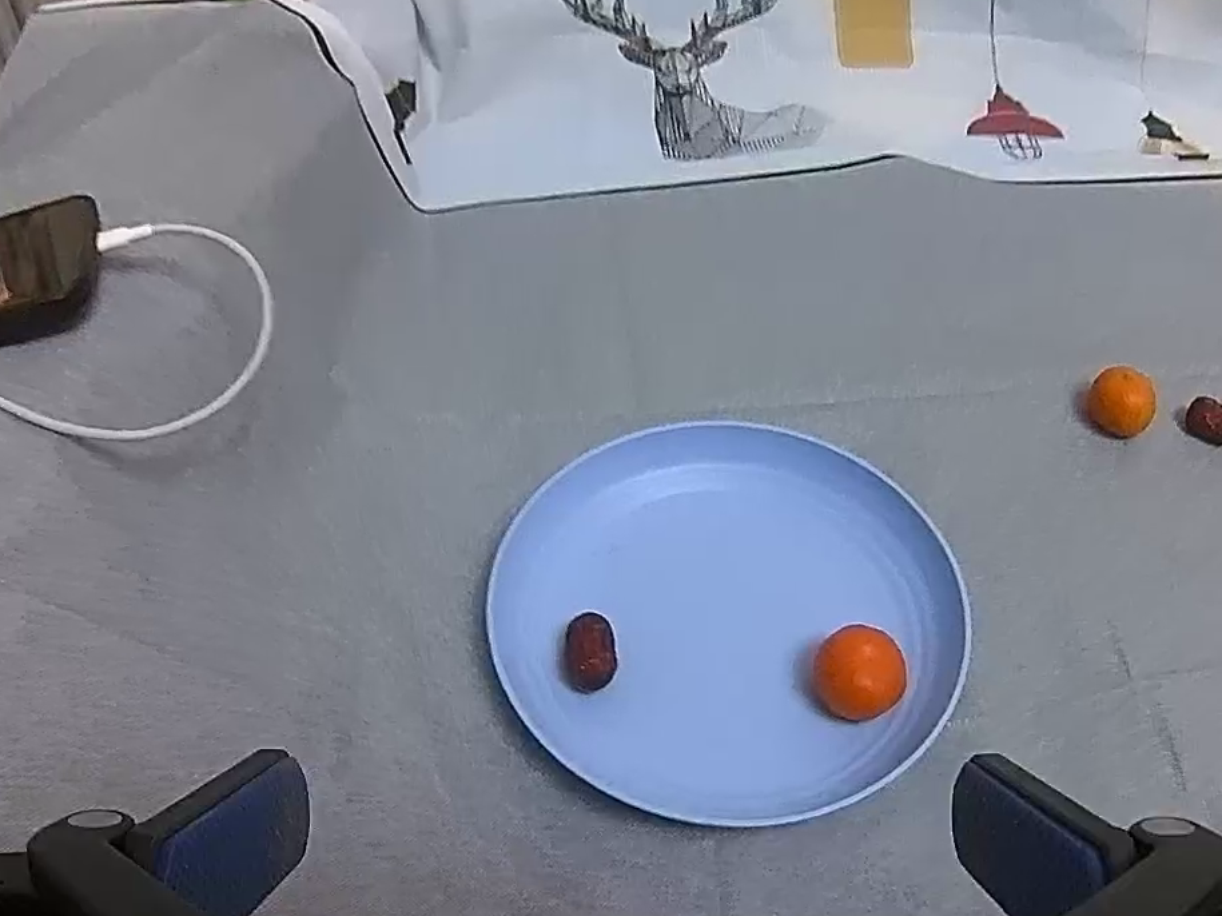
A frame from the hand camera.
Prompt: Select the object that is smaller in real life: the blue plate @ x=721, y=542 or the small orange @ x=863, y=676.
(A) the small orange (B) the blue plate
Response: A

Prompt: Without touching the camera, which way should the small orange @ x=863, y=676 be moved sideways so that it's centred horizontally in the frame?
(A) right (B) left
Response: B

